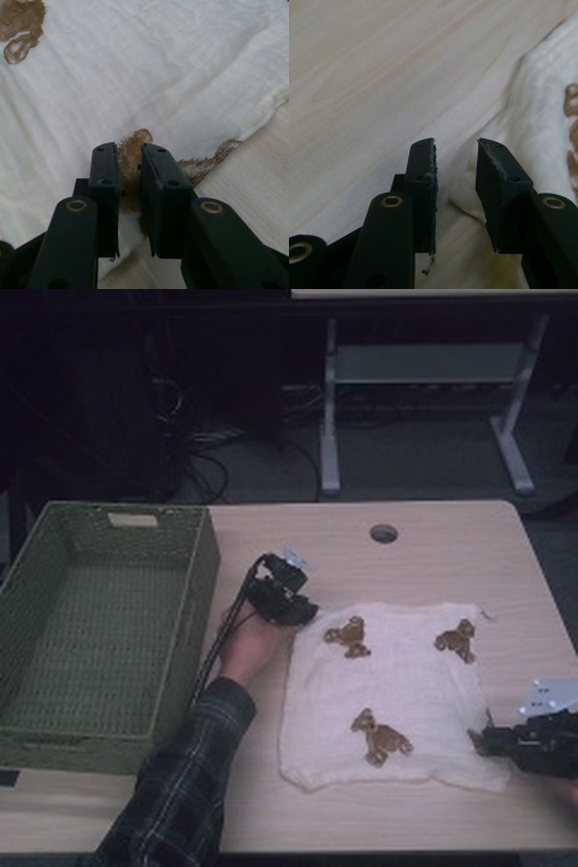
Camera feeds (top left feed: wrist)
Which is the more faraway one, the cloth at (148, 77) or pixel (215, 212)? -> cloth at (148, 77)
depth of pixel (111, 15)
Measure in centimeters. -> 16.1
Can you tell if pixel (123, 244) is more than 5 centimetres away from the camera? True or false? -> True.
